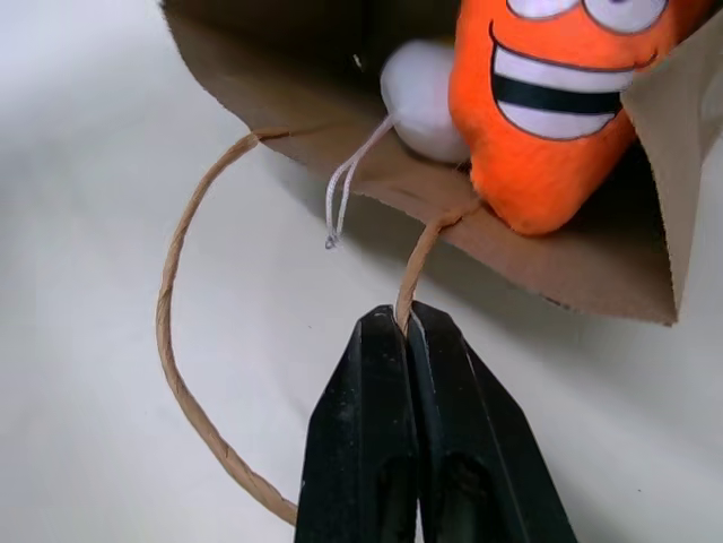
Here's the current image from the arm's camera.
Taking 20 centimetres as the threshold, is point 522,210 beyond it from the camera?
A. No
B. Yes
A. No
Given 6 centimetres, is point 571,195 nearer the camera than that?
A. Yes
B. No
B. No
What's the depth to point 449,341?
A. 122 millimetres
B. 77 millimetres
B. 77 millimetres
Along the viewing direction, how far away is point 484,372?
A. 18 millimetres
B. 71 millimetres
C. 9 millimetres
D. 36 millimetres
B. 71 millimetres
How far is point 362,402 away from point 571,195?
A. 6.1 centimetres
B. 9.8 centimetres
B. 9.8 centimetres
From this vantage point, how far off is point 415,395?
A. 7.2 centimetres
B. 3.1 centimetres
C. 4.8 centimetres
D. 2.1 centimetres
A. 7.2 centimetres
